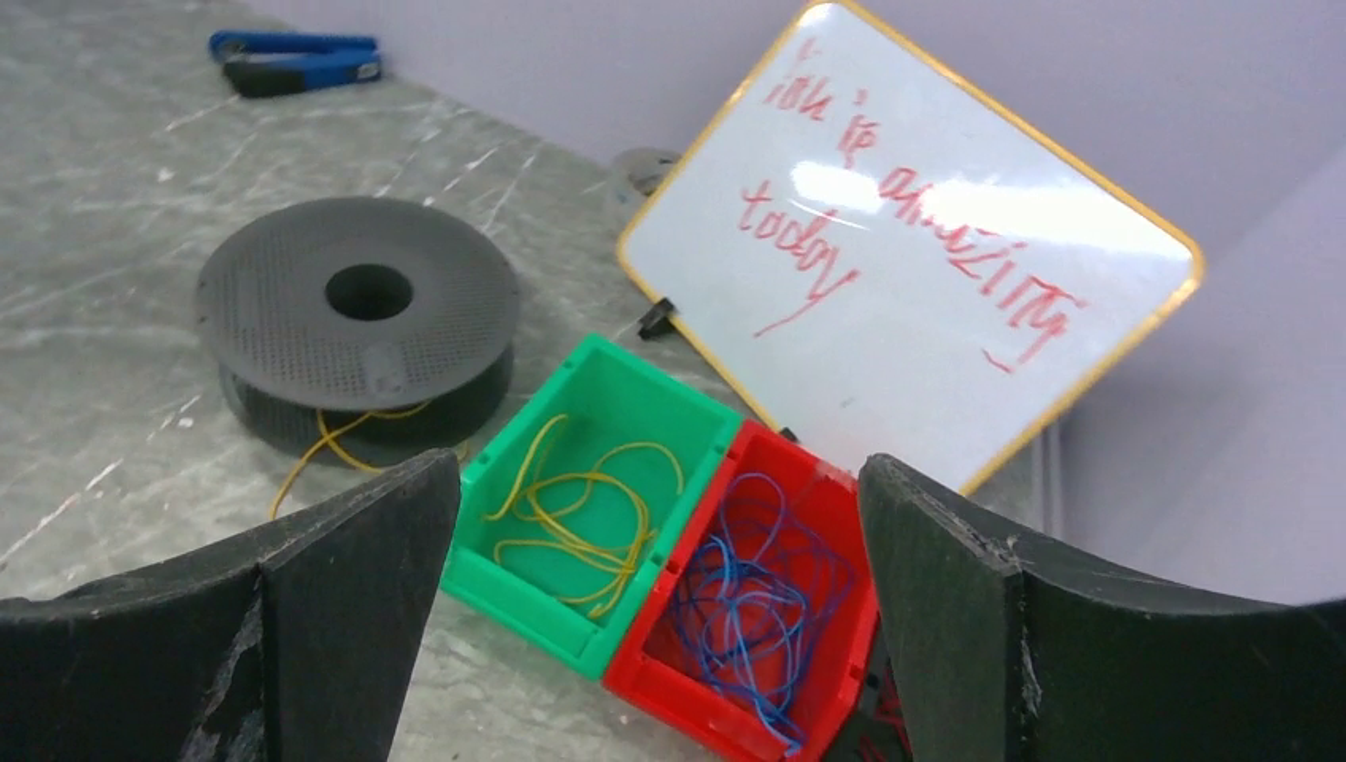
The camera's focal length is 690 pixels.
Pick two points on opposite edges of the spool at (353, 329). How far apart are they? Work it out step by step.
Actual size ≈ 18.9 cm
Endpoints: (195, 310), (510, 348)
Size in pixels = √((510 − 195)² + (348 − 310)²) = 317 px
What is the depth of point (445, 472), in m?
0.139
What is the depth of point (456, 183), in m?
0.655
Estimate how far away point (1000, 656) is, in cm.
8.2
